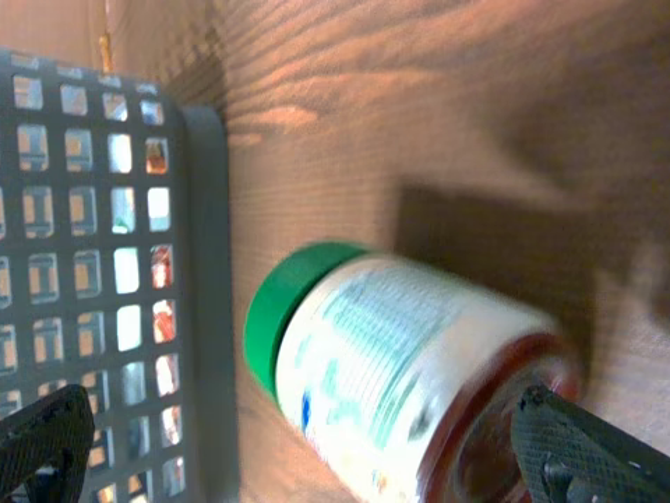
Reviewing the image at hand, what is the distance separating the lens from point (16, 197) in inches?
8.51

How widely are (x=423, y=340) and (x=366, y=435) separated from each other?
26 millimetres

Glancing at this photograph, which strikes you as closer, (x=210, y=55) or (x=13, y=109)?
(x=13, y=109)

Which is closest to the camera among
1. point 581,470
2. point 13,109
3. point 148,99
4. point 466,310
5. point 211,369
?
point 581,470

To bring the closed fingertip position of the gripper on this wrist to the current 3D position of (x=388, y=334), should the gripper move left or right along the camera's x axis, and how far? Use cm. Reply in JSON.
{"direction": "right", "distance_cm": 2.2}

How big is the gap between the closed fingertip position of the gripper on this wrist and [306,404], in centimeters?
3.0

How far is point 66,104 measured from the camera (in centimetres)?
23.5

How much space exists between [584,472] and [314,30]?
0.678 ft

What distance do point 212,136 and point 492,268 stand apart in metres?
0.220

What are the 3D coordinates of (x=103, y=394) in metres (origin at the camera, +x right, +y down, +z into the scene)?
(-0.136, 0.085, 0.256)

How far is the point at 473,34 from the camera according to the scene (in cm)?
15.0

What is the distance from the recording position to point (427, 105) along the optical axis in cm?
16.7

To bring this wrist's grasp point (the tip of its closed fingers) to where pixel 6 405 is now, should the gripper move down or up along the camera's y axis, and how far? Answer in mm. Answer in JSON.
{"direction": "down", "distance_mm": 45}

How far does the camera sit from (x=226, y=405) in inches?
12.81

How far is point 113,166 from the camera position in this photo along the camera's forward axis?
0.253 metres

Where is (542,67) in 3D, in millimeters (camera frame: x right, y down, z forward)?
(59, -52, 133)

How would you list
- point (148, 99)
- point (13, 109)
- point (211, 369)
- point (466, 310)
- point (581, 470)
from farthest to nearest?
point (211, 369) > point (148, 99) > point (13, 109) > point (466, 310) > point (581, 470)

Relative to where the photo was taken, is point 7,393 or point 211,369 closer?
point 7,393

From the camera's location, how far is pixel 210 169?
30.2 cm

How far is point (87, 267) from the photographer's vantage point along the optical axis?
24.3cm

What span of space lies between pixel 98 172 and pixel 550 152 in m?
0.226

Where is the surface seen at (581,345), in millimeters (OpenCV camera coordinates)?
(68, 26, 132)

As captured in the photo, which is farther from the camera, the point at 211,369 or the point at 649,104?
the point at 211,369

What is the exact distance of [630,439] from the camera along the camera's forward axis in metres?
0.073

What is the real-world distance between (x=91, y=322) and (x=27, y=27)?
52.2cm

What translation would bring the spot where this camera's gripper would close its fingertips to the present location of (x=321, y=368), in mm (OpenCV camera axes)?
(5, -3, 26)
